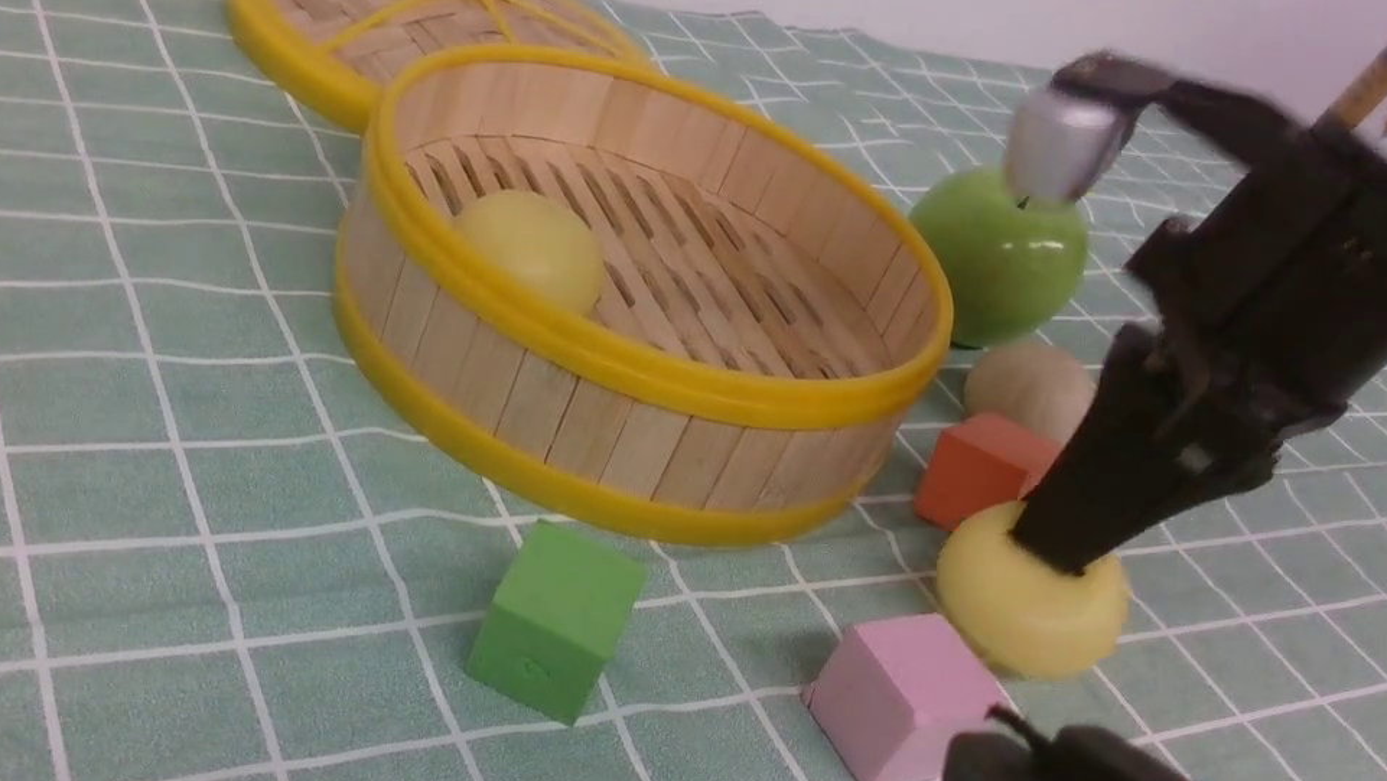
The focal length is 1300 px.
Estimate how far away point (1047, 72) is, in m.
1.013
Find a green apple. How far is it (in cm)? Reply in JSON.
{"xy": [1012, 249], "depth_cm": 53.9}
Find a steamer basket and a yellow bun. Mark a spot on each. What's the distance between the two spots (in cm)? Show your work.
Steamer basket: pixel (684, 417), depth ≈ 38.9 cm
Yellow bun: pixel (1037, 617), depth ≈ 39.7 cm
Difference across the image ≈ 12.3 cm
Depth difference = 39.7 - 38.9 = 0.8 cm
Total distance = √(difference across the image² + depth difference²) = √(12.3² + 0.8²) = 12.3 cm
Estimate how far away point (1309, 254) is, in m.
0.328
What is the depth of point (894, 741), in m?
0.355
